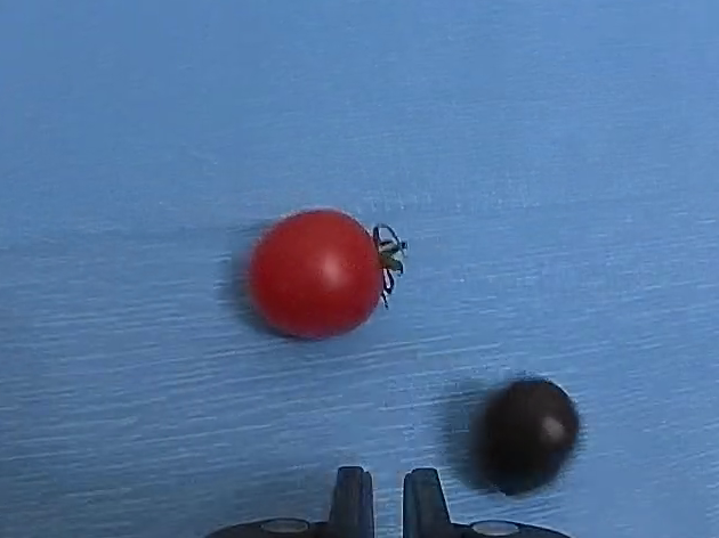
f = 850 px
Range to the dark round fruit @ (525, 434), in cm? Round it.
19 cm
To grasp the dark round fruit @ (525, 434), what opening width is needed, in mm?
23 mm
